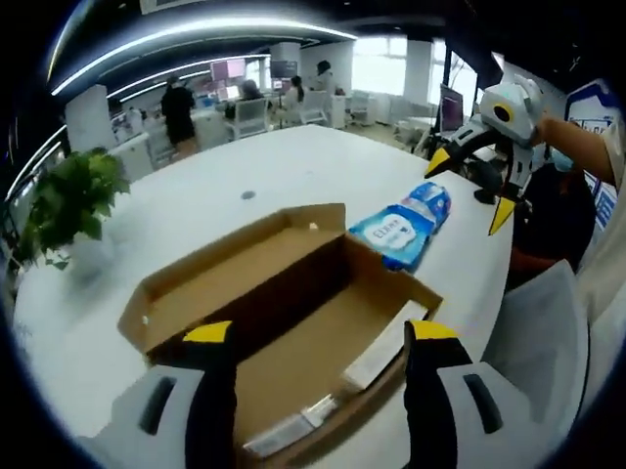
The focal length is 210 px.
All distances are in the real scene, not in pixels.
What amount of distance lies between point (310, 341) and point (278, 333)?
44mm

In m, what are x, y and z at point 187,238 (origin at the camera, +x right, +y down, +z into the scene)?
(-0.288, 0.013, 0.379)

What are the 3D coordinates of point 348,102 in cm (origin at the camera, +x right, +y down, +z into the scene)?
(62.5, -294.3, 395.8)

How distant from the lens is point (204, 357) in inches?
2.52

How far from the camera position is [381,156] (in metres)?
0.74

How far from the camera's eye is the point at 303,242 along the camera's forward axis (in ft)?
0.95

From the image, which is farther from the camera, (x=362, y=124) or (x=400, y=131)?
(x=362, y=124)

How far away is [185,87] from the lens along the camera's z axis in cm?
163.6

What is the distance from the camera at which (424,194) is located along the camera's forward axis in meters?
0.42

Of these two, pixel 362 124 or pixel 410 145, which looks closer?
pixel 410 145

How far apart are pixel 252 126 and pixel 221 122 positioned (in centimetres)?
53.7

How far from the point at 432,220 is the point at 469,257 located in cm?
11.6

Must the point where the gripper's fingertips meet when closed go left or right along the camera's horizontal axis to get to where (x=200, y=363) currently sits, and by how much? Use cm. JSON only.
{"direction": "left", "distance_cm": 4.4}

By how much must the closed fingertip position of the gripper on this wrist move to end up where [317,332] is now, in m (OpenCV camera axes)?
(-0.002, 0.081, 0.126)

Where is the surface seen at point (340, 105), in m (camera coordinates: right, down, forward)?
(0.413, -2.647, 3.683)

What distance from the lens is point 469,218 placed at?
0.46 meters

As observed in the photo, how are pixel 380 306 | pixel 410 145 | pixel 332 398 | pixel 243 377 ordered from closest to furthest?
pixel 332 398 → pixel 243 377 → pixel 380 306 → pixel 410 145

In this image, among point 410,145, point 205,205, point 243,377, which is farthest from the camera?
point 410,145

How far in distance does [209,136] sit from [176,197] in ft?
8.17

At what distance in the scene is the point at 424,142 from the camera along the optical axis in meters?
1.96

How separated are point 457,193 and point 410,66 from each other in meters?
4.93

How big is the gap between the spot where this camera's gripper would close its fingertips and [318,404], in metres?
0.14

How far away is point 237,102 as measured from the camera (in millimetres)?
1922

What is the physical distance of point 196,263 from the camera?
0.960 ft

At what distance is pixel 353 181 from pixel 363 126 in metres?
4.46

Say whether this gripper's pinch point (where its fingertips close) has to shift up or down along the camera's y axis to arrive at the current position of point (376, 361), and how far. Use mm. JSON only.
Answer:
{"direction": "down", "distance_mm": 73}

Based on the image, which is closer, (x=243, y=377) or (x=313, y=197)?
(x=243, y=377)
